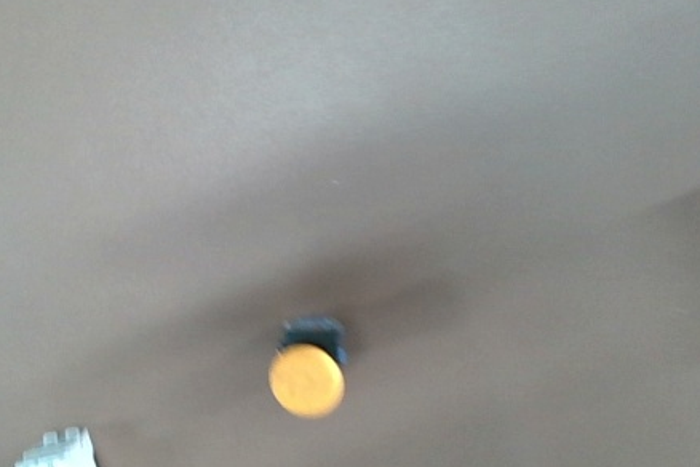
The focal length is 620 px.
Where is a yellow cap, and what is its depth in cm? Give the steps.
Pixel: (306, 378)
Edges: (270, 380), (342, 380)
Span in the image = 342 - 270 = 72 px
Actual span ~ 3.9 cm
Distance from the camera = focal length * actual span / span in the image = 620 * 3.9 / 72 = 33.6 cm
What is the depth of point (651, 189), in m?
0.372
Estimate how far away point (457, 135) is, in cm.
37.5
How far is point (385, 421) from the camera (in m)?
0.421
